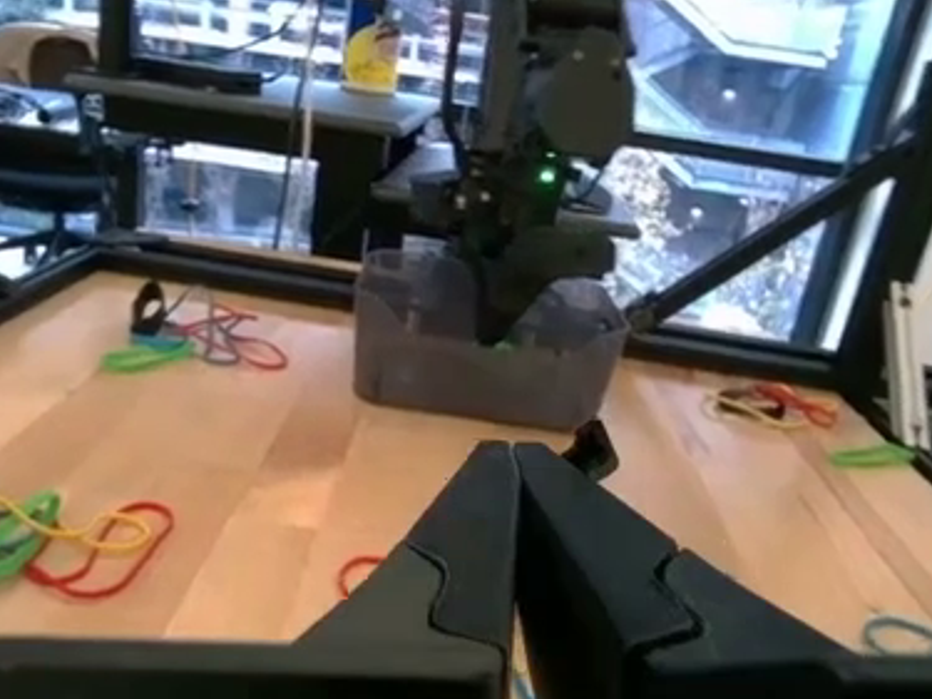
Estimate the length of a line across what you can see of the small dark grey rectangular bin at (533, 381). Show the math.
Physical size ≈ 18.1 cm
Edge pixels: (356, 321), (614, 360)
Apparent size = √((614 - 356)² + (360 - 321)²) = 261 px
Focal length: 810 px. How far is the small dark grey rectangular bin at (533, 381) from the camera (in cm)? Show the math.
Distance from the camera = focal length × physical size / apparent size = 810 × 18.1 / 261 = 56.2 cm
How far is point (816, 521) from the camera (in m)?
0.508
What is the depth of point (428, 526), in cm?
7.9
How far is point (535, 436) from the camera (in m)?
0.565
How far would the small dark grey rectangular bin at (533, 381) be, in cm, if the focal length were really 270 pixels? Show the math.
Distance from the camera = focal length × physical size / apparent size = 270 × 18.1 / 261 = 18.7 cm
